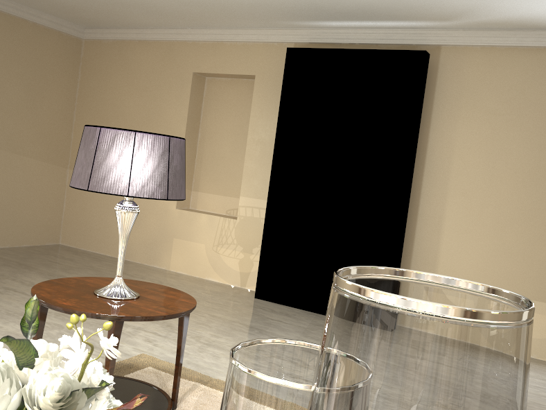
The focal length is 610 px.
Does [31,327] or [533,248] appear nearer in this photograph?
[31,327]

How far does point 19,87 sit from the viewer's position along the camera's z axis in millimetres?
5923

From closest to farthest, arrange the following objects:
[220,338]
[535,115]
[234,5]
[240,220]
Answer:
1. [220,338]
2. [535,115]
3. [234,5]
4. [240,220]

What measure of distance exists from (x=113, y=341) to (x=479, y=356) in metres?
0.72

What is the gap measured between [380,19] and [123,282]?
3144 mm

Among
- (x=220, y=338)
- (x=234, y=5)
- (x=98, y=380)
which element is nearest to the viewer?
(x=98, y=380)

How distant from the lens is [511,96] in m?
4.59

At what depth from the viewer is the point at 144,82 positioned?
20.2 ft

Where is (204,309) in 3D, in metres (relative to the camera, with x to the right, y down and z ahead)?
(-0.52, 0.78, 4.64)

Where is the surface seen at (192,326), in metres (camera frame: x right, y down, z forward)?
(-0.54, 0.81, 4.11)

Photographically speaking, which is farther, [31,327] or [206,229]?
[206,229]

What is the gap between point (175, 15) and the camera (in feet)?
17.9

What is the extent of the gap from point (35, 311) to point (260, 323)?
3399 millimetres

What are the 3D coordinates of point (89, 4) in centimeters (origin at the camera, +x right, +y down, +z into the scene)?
(-164, -179, 542)

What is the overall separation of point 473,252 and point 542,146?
0.92 meters

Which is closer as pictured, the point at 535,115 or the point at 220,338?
the point at 220,338

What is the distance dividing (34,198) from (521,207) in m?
4.63

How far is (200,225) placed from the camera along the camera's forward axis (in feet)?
19.2

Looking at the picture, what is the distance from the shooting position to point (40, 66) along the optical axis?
611 cm

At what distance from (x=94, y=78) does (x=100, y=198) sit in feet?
4.24

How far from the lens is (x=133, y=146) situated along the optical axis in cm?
232

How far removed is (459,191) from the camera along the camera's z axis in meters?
4.76

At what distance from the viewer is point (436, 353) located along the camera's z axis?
0.63m
